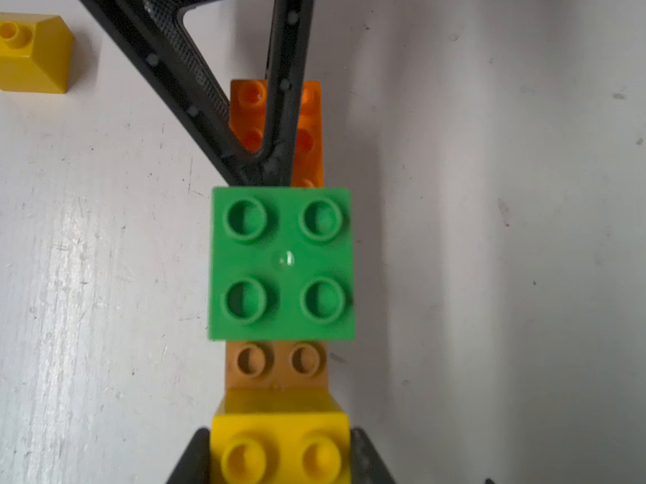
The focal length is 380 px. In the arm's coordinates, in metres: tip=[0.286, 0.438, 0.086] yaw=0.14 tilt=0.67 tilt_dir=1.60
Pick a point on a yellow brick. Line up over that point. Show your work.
Yellow brick: pixel (281, 472)
Going straight down, the gripper lands at: (277, 447)
Gap right in the image ≈ 0.000 m
Gap up in the image ≈ 0.000 m
Image right, in the arm's axes = (cos(yaw), sin(yaw)) = (cos(0.14), sin(0.14)) = (0.990, 0.140)
Image up, in the arm's axes = (-sin(yaw), cos(yaw)) = (-0.140, 0.990)
Move = gap right * image right + gap up * image up = 0.000 * (0.990, 0.140) + 0.000 * (-0.140, 0.990) = (0.000, 0.000) m
Target = tip + move = (0.286, 0.438) + (0.000, 0.000) = (0.286, 0.438) m
Distance to move = sqrt(0.000^2 + 0.000^2) = 0.000 m
Lined up before moving (within 0.02 m)? 0.000 < 0.02, so yes
